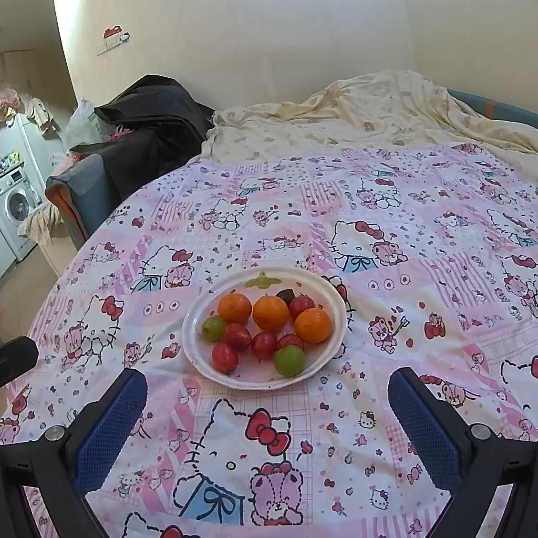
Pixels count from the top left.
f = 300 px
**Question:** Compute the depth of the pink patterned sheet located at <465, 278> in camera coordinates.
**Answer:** 332 mm

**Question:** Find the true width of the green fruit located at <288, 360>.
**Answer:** 33 mm

